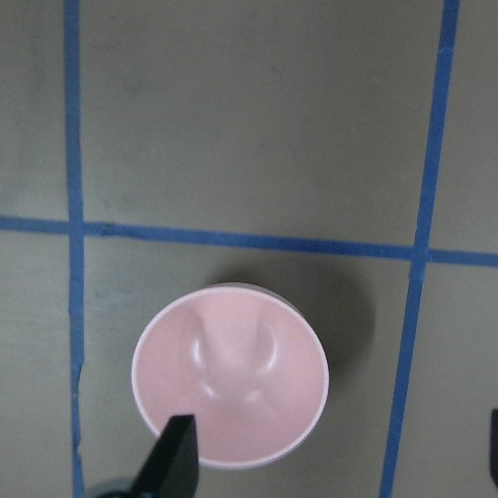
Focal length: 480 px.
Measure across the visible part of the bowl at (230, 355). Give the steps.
True span: about 12.0 cm
Edge pixels: (149, 323), (314, 425)
Apparent span = sqrt((314 - 149)^2 + (425 - 323)^2) = 194 px
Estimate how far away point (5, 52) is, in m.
0.308
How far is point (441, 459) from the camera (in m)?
0.369
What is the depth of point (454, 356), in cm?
35.3
